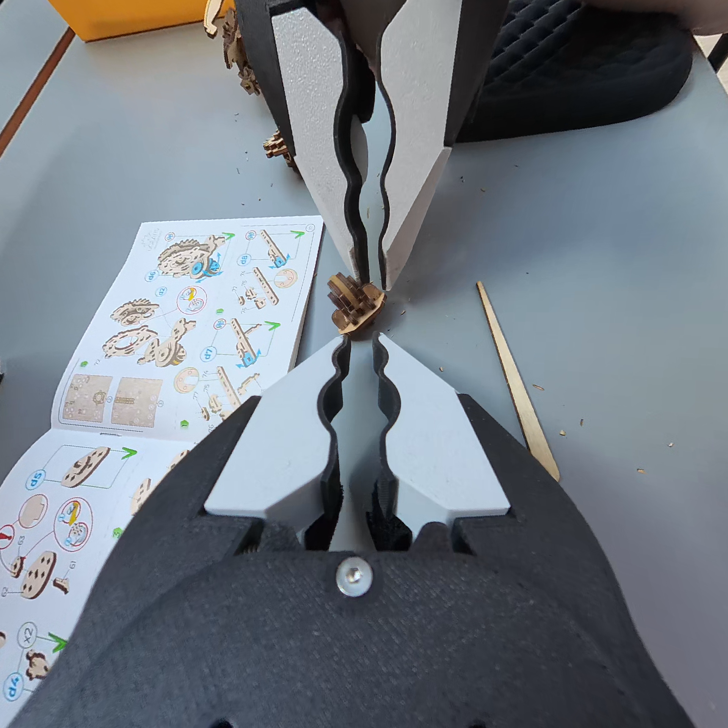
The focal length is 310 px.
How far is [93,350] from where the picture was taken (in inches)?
7.43

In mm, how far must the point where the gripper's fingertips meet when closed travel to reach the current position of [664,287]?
156

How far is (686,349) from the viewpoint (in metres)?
0.144

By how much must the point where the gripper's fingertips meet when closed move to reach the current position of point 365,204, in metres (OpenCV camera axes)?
(0.002, -0.093, 0.053)

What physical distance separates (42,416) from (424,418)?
232 mm

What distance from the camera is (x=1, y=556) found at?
5.74 inches

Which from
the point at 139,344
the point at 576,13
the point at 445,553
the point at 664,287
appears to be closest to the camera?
the point at 445,553

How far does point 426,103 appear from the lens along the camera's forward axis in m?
0.109

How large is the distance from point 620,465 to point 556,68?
0.242 metres

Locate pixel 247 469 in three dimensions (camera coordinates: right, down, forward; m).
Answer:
(-0.028, 0.025, 0.073)

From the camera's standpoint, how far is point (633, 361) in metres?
0.146

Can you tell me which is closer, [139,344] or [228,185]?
[139,344]

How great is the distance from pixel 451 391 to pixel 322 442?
4.4 cm

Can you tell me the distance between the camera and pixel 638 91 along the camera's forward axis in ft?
0.606

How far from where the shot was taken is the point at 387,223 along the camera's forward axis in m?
0.133

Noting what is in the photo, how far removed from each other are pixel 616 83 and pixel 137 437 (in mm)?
349

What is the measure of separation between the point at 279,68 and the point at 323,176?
1.48 inches

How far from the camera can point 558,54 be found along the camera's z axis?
200mm

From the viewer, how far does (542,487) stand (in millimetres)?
68

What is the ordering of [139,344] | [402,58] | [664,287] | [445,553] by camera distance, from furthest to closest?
[139,344]
[664,287]
[402,58]
[445,553]

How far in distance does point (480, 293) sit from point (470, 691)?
0.160 meters

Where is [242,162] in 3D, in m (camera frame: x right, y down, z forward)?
(-0.095, -0.158, 0.239)

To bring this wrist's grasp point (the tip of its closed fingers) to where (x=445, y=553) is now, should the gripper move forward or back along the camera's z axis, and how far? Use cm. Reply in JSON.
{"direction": "back", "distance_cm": 9.7}

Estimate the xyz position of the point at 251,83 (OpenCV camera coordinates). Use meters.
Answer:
(-0.085, -0.212, 0.231)

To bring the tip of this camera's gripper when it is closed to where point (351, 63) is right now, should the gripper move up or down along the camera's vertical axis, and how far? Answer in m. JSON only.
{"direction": "up", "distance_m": 0.095}

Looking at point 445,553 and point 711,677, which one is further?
point 711,677

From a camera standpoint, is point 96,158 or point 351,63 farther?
point 96,158
